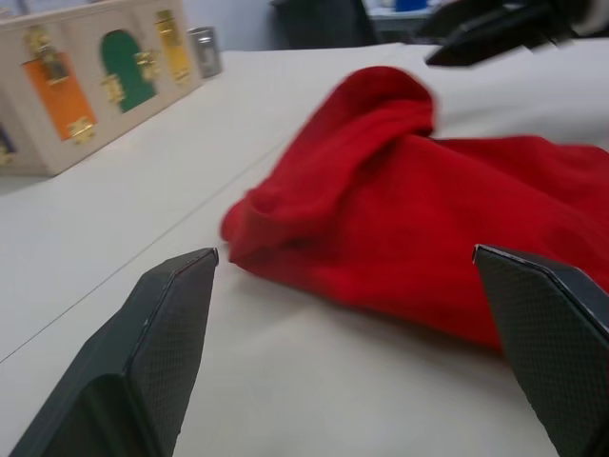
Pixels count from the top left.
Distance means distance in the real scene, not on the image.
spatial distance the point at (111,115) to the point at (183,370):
41.7 cm
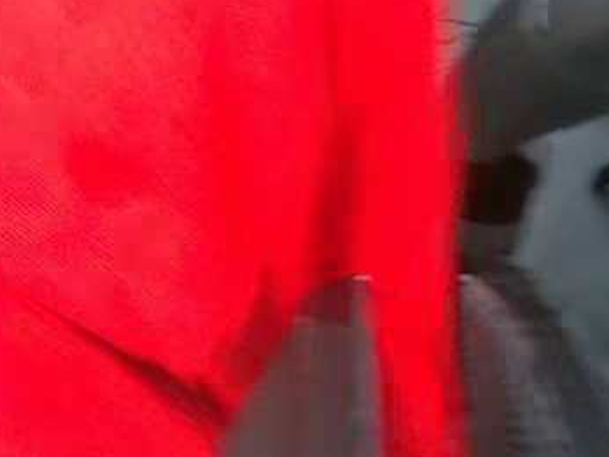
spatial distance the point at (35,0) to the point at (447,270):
7.2 cm
